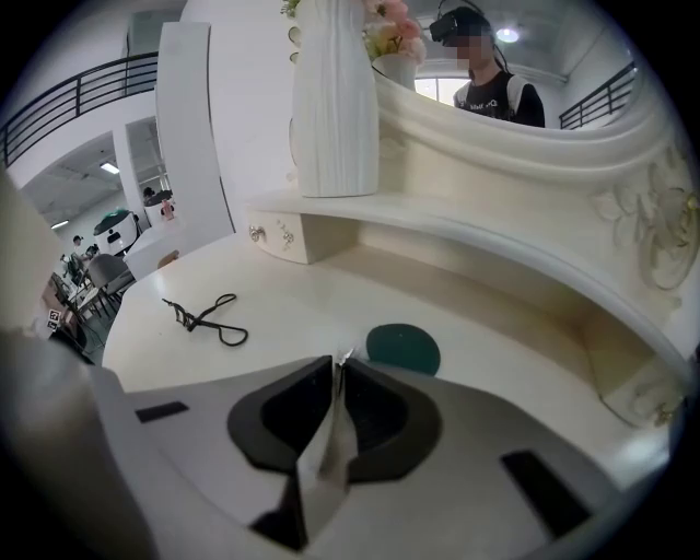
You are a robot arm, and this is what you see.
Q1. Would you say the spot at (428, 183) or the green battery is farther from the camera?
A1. no green battery in this image

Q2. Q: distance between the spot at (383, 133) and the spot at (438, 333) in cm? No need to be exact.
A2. 23cm

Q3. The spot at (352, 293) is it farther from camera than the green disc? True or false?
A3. true

